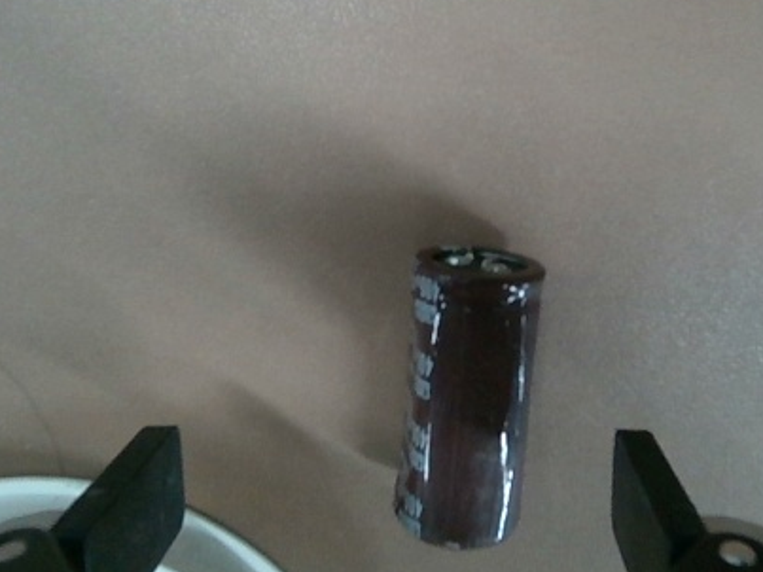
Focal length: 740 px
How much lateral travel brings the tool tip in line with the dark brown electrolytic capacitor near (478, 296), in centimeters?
1.7 cm to the right.

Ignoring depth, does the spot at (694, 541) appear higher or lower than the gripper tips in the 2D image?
Lower.

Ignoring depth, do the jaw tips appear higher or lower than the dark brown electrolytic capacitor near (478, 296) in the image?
Lower.

